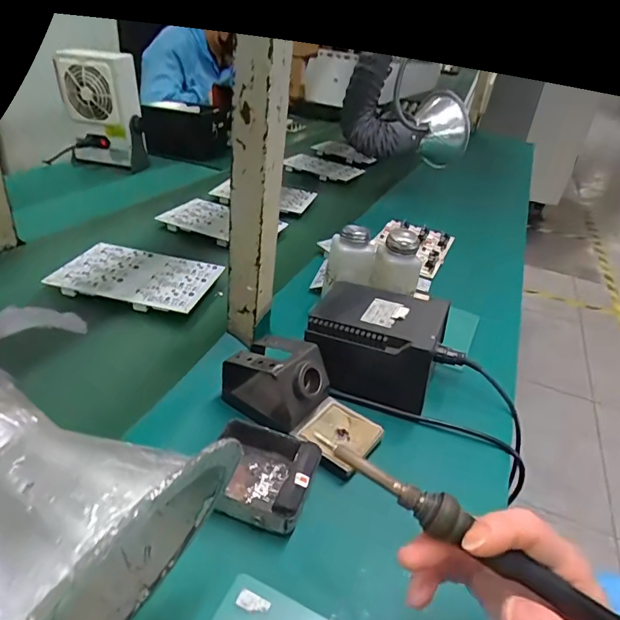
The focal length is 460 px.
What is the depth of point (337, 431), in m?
0.44
